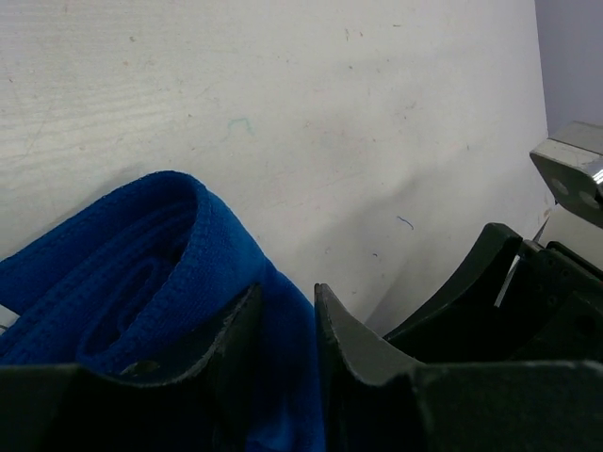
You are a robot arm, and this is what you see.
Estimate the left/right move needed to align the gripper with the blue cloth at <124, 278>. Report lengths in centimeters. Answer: Left by 5.6 cm.
